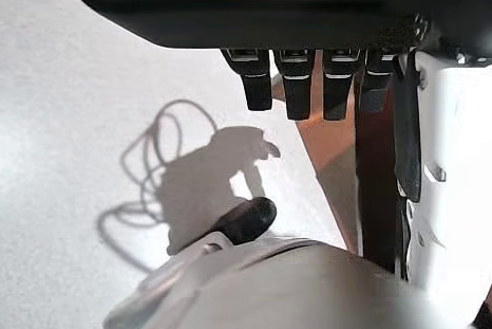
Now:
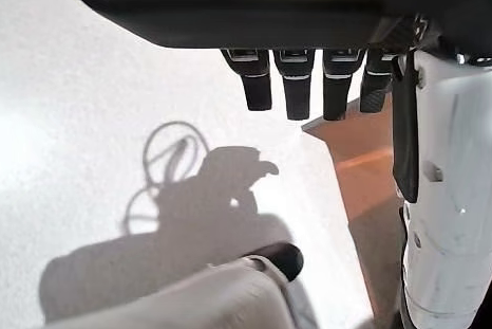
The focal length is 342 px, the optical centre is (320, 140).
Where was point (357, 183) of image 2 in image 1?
[318, 136]
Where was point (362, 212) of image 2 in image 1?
[327, 161]
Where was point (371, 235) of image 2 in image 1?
[337, 180]
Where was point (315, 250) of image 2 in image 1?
[287, 200]
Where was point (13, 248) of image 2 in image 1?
[6, 245]
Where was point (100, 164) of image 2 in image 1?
[69, 157]
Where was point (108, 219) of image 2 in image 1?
[88, 205]
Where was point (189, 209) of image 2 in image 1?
[163, 185]
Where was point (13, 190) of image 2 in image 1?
out of view
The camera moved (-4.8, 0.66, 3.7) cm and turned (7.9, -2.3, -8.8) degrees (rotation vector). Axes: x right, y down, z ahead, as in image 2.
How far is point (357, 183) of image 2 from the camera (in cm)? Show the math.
Match in image 1: (318, 136)
Lens distortion: small
Corrected for the turn = (318, 136) rotated by (-7.9, 2.3, 8.8) degrees = (329, 184)
Disparity in x = 329 - 357 = -28 px
Pixels from centre = 329 - 320 = 9 px
Depth = (focal length * move right - pixels from centre * move ahead) / disparity = (342 * (-4.8) - 9 * 3.7) / (-28) = (-1641.6 - 33.3) / (-28) = -1674.9 / (-28) = 59.8 cm
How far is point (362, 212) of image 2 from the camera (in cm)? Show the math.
Match in image 1: (327, 161)
Lens distortion: small
Corrected for the turn = (327, 161) rotated by (-7.9, 2.3, 8.8) degrees = (334, 211)
Disparity in x = 334 - 362 = -28 px
Pixels from centre = 334 - 320 = 14 px
Depth = (focal length * move right - pixels from centre * move ahead) / disparity = (342 * (-4.8) - 14 * 3.7) / (-28) = (-1641.6 - 51.8) / (-28) = -1693.4 / (-28) = 60.5 cm
